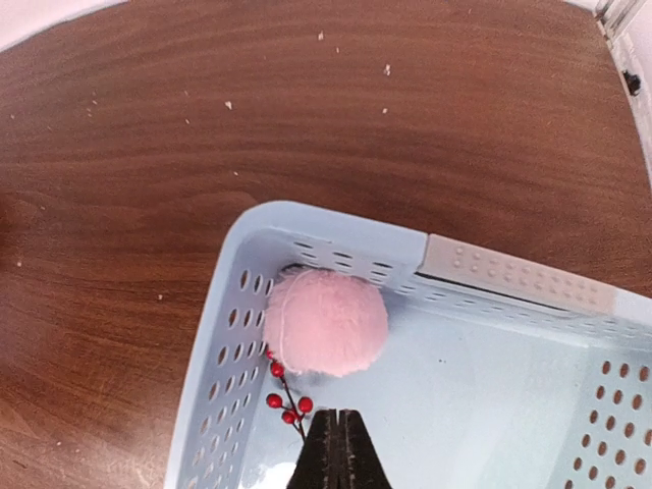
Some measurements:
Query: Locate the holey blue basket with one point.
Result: (509, 273)
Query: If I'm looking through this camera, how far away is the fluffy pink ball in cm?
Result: Approximately 14.1 cm
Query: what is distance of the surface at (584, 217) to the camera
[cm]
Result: Approximately 18.8 cm
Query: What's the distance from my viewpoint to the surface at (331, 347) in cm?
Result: Approximately 14.2 cm
